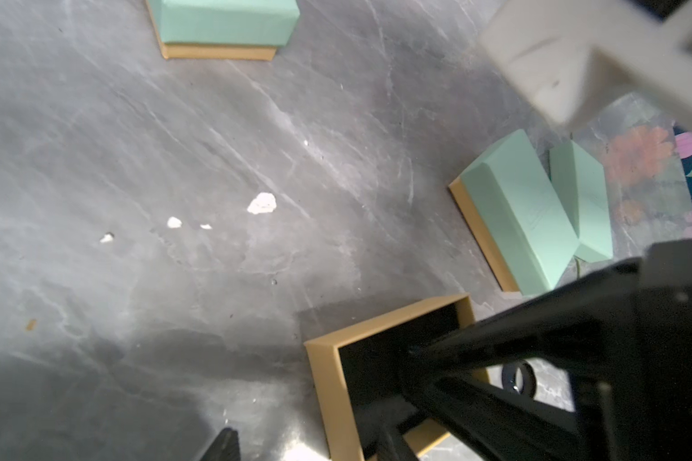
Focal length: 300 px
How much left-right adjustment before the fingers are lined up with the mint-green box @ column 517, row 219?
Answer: 0.112 m to the right
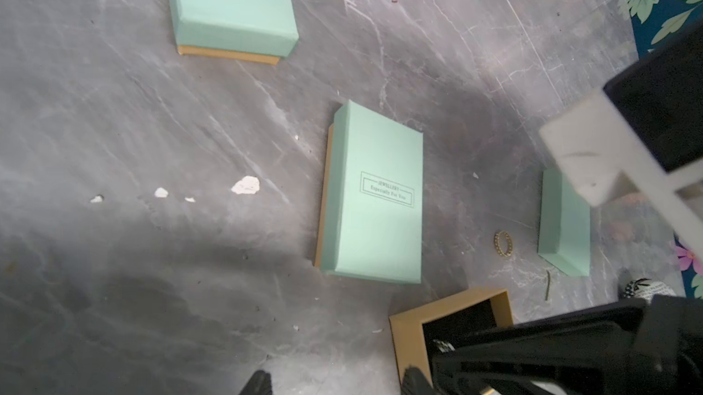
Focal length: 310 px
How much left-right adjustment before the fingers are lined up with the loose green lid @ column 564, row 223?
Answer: 0.188 m to the right
